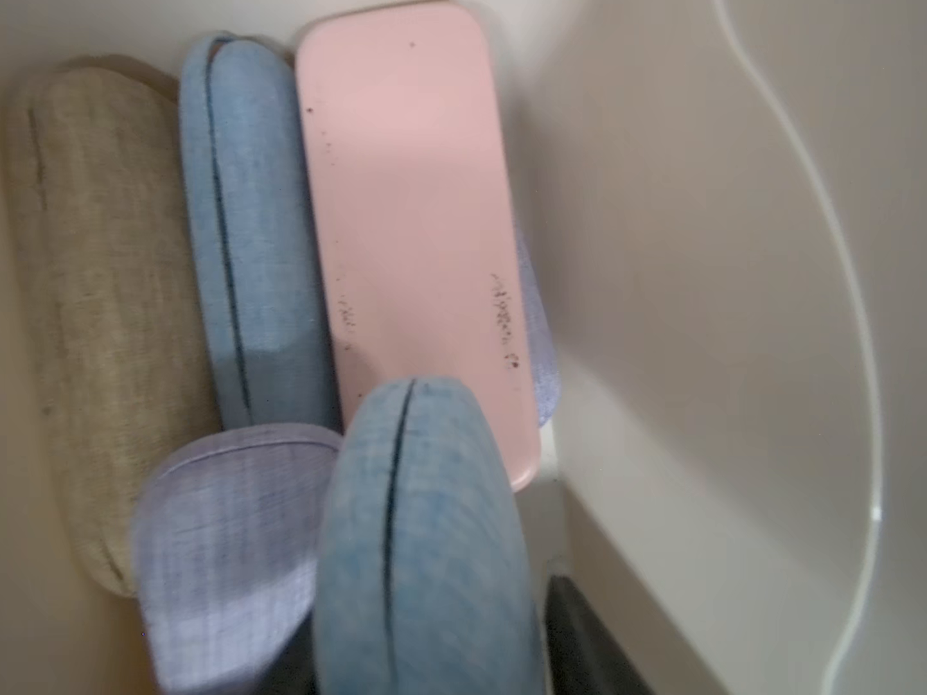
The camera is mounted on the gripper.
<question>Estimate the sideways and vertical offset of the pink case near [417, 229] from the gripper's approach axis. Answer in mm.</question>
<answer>Left 15 millimeters; up 56 millimeters</answer>
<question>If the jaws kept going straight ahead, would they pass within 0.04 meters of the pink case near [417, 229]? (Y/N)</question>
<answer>N</answer>
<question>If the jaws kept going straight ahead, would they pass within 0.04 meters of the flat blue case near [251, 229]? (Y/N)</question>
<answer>N</answer>
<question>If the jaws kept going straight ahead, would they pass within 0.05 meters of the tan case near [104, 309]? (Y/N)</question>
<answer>N</answer>
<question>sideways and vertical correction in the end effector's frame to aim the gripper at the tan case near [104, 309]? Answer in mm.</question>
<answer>Left 101 millimeters; up 42 millimeters</answer>
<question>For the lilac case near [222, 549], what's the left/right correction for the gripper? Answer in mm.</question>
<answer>Left 59 millimeters</answer>
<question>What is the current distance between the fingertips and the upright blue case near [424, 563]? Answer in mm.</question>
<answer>Around 38 millimeters</answer>
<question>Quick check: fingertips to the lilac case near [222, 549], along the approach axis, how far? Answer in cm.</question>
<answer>Around 1.3 centimeters</answer>
